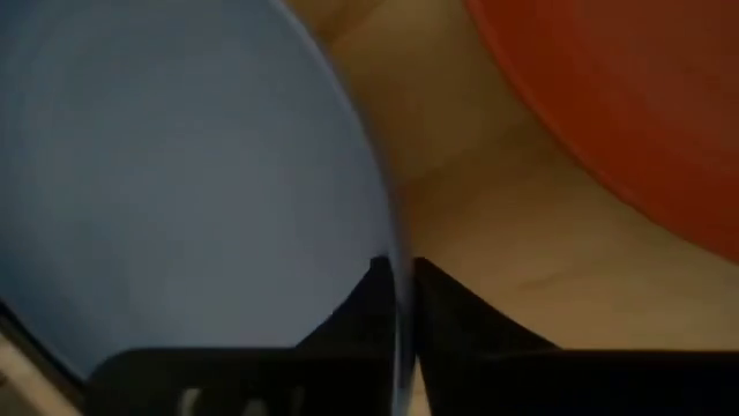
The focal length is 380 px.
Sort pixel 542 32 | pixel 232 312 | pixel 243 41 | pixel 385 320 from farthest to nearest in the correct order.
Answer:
pixel 232 312 → pixel 243 41 → pixel 542 32 → pixel 385 320

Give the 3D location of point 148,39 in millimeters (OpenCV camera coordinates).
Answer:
(-79, -61, 131)

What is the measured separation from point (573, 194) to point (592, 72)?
3.4cm

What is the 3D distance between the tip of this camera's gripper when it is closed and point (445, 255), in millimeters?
27

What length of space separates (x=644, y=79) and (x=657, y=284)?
6.2cm

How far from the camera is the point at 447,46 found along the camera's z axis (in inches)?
4.20

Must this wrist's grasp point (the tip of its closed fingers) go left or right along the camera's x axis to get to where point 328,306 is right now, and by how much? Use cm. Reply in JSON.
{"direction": "left", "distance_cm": 2.6}

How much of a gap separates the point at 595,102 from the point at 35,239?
0.793 feet

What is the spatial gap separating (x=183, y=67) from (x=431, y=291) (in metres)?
0.115

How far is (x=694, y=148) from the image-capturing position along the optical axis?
0.319ft

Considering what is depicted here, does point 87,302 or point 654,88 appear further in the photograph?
point 87,302

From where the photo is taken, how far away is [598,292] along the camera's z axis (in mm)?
121

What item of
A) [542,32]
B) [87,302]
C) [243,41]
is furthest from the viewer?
[87,302]

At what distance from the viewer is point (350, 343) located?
0.197ft

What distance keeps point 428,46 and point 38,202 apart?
0.624ft

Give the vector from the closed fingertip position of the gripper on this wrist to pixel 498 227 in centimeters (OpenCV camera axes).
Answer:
(3.1, -1.4, 1.3)

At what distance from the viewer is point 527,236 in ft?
0.395

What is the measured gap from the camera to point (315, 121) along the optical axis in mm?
116

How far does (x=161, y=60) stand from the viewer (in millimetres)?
132

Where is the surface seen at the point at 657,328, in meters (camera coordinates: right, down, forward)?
(0.092, 0.038, 0.119)

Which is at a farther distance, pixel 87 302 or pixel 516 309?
pixel 87 302

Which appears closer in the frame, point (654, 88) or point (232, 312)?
point (654, 88)

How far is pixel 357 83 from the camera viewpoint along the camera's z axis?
120mm

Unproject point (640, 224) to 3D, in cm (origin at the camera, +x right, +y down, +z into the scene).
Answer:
(7.8, 0.4, 10.8)

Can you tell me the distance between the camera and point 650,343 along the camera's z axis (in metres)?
0.121

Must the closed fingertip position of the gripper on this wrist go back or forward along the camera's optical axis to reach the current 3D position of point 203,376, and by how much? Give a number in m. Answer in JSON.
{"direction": "back", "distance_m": 0.075}

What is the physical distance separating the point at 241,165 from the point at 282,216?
0.078 ft
